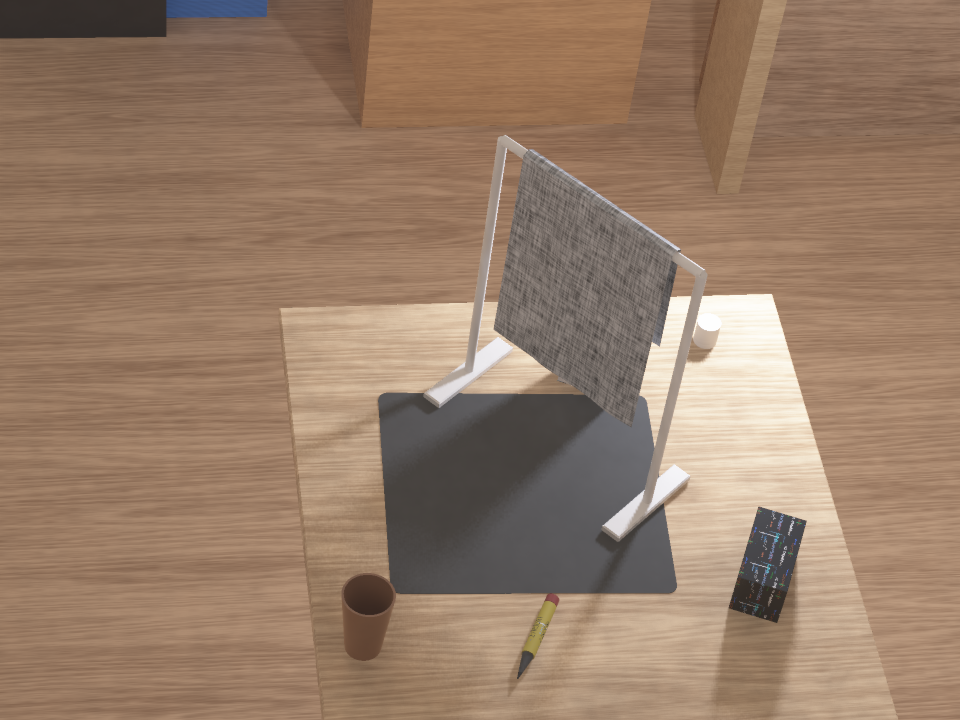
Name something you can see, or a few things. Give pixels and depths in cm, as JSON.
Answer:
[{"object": "cup", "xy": [366, 614], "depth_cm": 311.8}, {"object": "marker", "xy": [538, 631], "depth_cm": 314.9}]

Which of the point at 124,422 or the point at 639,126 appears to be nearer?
the point at 124,422

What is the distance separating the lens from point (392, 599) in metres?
3.056

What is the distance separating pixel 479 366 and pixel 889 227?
1.838m

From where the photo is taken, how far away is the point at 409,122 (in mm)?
5101

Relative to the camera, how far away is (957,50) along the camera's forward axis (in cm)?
509.2

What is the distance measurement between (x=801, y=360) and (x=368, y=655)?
188.3cm

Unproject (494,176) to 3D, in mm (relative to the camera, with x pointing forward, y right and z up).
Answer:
(3168, 19, 242)

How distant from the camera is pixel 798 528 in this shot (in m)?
3.244

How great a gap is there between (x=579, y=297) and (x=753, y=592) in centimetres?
45.6

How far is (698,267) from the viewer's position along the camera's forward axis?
2.994m

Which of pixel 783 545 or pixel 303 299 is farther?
pixel 303 299

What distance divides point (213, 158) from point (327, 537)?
1901mm

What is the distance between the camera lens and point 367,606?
310.8 cm

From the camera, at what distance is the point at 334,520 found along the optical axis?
3262 mm

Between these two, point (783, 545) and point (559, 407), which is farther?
point (559, 407)

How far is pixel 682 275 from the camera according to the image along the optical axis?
489.9cm

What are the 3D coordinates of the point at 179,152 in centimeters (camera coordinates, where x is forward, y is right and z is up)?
(499.1, -62.5, 43.2)
